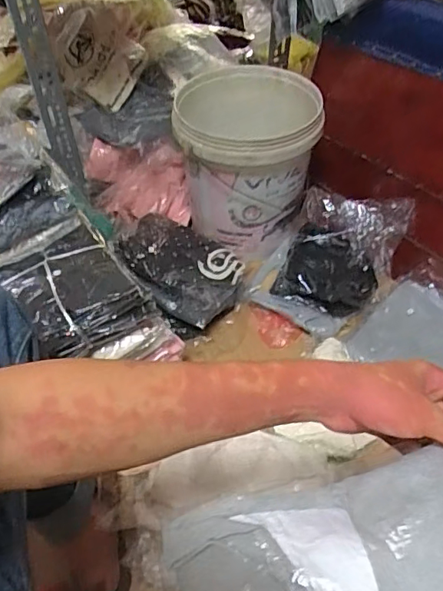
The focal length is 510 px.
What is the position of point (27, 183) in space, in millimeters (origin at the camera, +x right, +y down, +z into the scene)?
(-330, -191, 840)

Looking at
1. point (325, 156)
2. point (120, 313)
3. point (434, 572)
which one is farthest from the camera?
point (325, 156)

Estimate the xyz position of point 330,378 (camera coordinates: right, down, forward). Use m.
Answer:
(0.082, 0.062, 0.400)

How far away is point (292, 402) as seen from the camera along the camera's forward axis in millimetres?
405

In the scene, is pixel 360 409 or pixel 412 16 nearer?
pixel 360 409

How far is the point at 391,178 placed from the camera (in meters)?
1.079

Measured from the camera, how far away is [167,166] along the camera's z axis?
3.973ft

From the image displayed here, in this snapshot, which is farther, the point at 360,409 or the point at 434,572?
the point at 360,409

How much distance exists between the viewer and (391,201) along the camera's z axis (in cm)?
107.8

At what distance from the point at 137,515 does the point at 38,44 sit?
888 mm

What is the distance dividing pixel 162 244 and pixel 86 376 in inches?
29.54

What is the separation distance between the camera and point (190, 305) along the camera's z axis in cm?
101.4

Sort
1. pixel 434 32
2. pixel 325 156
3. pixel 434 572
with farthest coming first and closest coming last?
pixel 325 156
pixel 434 32
pixel 434 572

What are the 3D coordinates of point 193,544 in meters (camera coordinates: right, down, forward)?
(-0.021, 0.174, 0.370)

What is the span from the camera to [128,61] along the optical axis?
1230 millimetres

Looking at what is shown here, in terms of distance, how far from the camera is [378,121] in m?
1.053

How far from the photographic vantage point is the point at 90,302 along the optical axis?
757 millimetres

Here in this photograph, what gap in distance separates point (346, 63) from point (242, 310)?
54.2 centimetres

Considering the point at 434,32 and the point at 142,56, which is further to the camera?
the point at 142,56

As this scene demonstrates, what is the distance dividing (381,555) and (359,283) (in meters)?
0.750

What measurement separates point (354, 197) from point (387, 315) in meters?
0.273

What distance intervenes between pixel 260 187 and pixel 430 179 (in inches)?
12.89

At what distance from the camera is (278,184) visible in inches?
40.10
